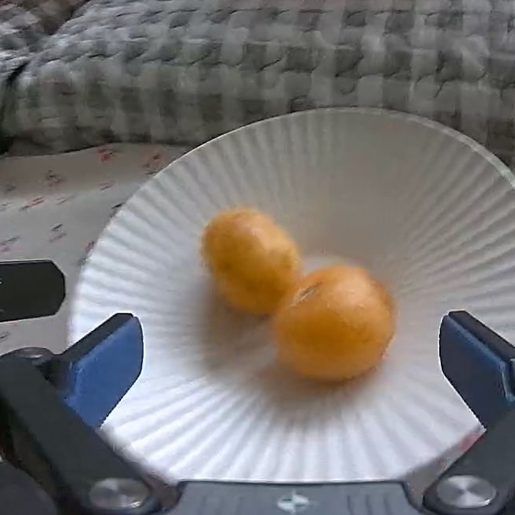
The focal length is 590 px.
Prompt: Would it be wrong to say the part of the white ribbed plate at pixel (385, 192) is in the right half of the picture?
Response: no

Prompt: To find the white ribbed plate at pixel (385, 192) in a copy of this photo rotated 180 degrees, should you look on the right or left?
Response: left

